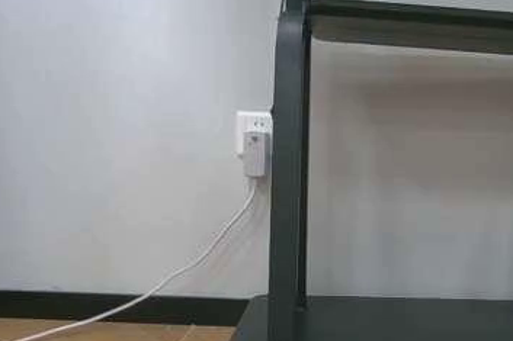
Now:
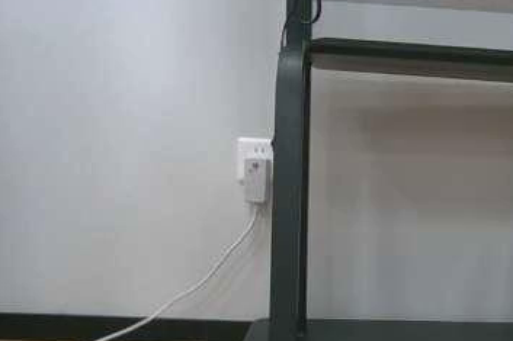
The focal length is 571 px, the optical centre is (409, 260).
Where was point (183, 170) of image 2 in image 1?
[182, 144]
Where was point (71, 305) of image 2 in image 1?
[69, 282]
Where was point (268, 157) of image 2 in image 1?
[267, 130]
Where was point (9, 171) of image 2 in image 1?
[6, 145]
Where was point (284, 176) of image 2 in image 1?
[283, 147]
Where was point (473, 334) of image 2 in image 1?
[474, 311]
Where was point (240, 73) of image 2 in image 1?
[239, 45]
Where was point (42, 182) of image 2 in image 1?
[39, 156]
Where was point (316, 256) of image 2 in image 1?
[315, 232]
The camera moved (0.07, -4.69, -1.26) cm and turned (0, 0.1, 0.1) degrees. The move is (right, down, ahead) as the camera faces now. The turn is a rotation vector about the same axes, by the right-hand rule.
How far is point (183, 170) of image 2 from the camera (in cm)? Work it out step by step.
Same point in image 1: (182, 144)
Lens distortion: small
Corrected for the turn = (182, 144) rotated by (0, -0.1, -0.1) degrees = (181, 144)
Disparity in y = 144 - 170 = -26 px
Pixels from centre = 144 - 260 = -116 px
Depth = (focal length * move down - pixels from centre * move ahead) / disparity = (571 * (-4.69) - (-116) * (-1.26)) / (-26) = (-2677.99 - 146.16) / (-26) = -2824.15 / (-26) = 108.6 cm
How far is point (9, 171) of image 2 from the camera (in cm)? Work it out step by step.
Same point in image 1: (6, 145)
Lens distortion: too large to triangulate
Depth ~ 108.3 cm
